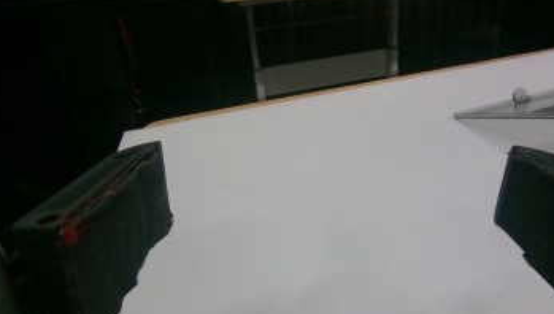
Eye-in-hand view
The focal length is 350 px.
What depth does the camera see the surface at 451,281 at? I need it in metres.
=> 0.175 meters
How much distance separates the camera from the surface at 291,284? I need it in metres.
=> 0.191 meters
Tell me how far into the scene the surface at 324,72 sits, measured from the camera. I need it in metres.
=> 1.370 meters
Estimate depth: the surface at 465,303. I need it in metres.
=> 0.162 meters
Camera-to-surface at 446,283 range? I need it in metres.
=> 0.174 meters
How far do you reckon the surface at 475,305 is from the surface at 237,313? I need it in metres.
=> 0.117 meters
